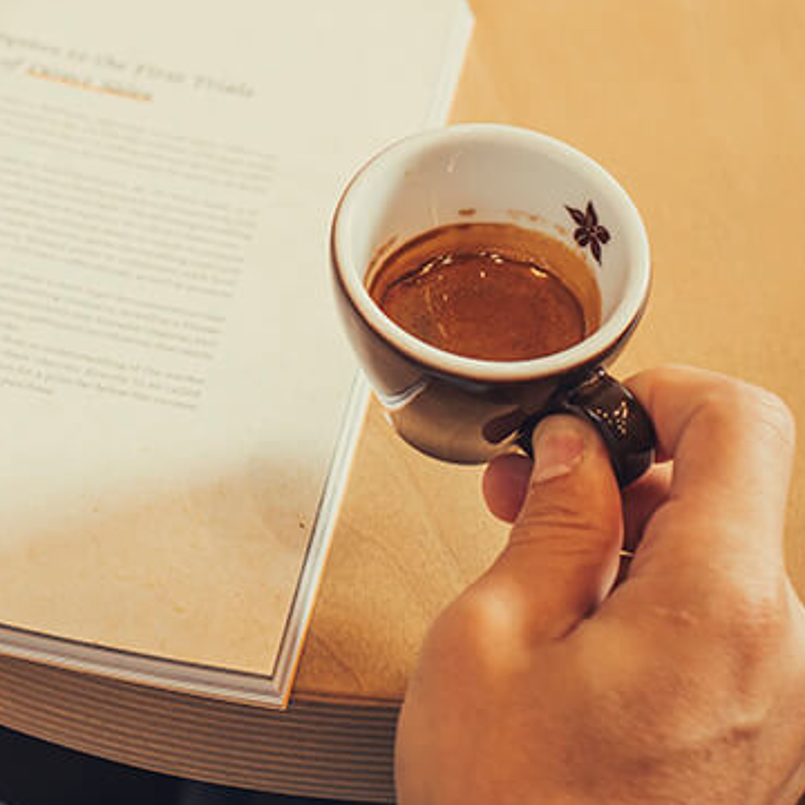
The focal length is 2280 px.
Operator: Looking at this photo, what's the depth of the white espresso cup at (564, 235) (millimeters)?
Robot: 477 millimeters.
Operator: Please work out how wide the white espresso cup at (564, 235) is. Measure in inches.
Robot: 2.5 inches.
